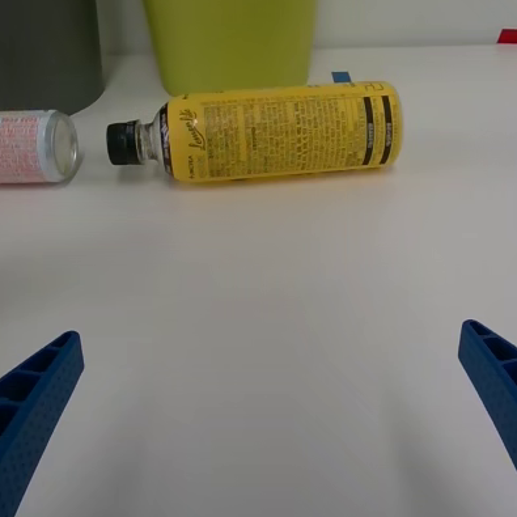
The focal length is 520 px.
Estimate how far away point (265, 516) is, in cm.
18.9
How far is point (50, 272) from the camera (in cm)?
30.1
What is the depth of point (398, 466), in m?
0.204
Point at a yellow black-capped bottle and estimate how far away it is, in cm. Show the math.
Position in the image: (262, 130)
Edges: (108, 147), (400, 124)
Size in the image = √((400 - 108)² + (147 - 124)²) = 293 px
Physical size ≈ 20.3 cm
Distance from the camera = focal length · physical size / size in the image = 520 · 20.3 / 293 = 36.0 cm
